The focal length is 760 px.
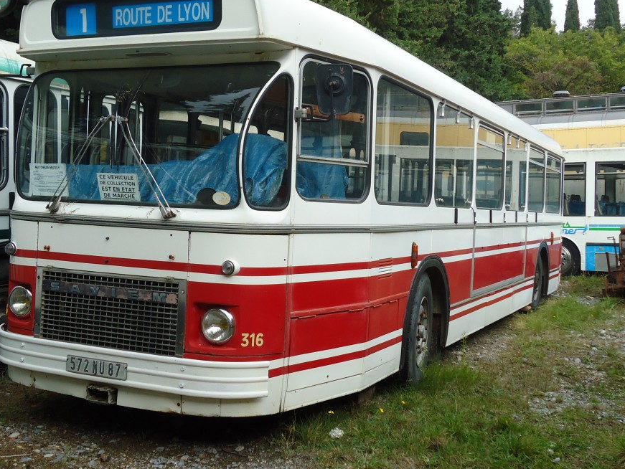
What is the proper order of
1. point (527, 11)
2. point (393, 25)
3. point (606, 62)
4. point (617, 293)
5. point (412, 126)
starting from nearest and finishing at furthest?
point (412, 126) → point (617, 293) → point (393, 25) → point (606, 62) → point (527, 11)

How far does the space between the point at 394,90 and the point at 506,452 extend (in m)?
2.85

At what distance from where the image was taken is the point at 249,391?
4.66 m

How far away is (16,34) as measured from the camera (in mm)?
13085

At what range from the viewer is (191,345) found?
4.69m

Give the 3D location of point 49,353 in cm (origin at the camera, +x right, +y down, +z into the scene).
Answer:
(-174, 78, 504)

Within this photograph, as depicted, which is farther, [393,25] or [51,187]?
[393,25]

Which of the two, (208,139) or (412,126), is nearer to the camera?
(208,139)

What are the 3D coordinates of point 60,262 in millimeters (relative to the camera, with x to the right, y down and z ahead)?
(-1685, 188, 5085)

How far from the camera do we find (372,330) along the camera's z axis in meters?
5.69

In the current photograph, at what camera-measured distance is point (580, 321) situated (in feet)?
36.4

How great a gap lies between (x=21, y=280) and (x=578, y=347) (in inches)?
262

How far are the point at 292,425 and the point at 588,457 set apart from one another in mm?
2031

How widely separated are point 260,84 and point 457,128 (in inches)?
137

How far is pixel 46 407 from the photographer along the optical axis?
19.2ft

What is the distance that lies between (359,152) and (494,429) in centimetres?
228

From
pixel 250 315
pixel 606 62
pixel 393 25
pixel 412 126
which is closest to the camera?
pixel 250 315

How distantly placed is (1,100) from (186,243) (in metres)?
3.15

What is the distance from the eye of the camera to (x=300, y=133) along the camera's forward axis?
4881mm

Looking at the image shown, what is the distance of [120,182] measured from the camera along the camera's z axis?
498 cm

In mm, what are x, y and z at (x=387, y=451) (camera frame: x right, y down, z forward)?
(508, 1460, 5167)

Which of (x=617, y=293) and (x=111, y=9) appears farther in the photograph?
(x=617, y=293)

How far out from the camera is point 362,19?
19.4 metres
